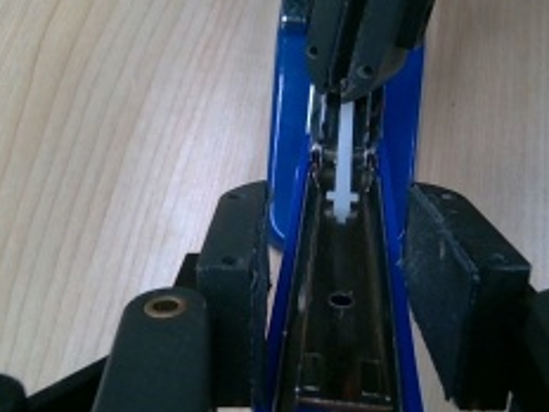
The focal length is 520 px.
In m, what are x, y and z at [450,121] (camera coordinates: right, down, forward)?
(0.067, -0.032, 0.193)

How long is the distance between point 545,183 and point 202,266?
15.2cm

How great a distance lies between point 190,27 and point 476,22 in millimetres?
118

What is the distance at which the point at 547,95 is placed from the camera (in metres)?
0.195

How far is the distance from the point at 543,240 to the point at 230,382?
0.456ft

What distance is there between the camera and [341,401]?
0.075 meters

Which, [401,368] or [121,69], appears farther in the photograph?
[121,69]

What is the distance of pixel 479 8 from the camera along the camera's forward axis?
0.212m

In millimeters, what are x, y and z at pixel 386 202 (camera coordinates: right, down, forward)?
(28, -1, 127)

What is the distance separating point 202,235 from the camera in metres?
0.183

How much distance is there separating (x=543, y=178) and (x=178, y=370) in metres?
0.166

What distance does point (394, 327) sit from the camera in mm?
87

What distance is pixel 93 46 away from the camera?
21.7 centimetres

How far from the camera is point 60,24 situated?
223mm

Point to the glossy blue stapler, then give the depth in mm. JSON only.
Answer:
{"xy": [341, 325], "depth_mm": 87}

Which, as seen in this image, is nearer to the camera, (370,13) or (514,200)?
(370,13)

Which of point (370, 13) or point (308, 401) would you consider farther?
point (370, 13)

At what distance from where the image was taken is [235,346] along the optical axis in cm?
7.8
